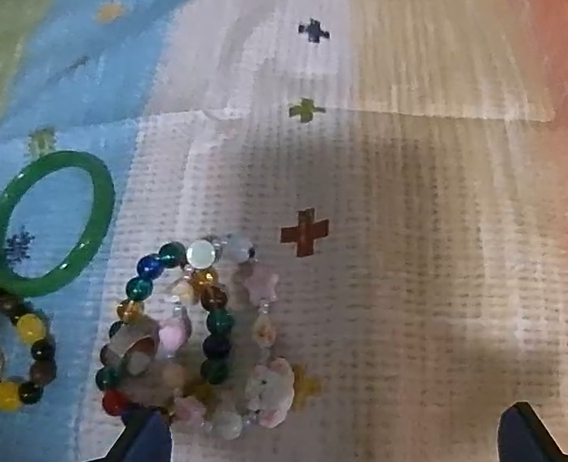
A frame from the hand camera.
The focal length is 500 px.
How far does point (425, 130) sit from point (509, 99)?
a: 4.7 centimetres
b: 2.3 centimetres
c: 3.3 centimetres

a

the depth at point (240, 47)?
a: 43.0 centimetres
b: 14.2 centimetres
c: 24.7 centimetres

c

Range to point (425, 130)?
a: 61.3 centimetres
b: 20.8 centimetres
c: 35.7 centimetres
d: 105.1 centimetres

b

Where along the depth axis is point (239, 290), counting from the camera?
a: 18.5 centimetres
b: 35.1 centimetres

a

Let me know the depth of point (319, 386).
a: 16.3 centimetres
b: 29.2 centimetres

a

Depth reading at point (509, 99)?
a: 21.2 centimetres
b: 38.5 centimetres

a

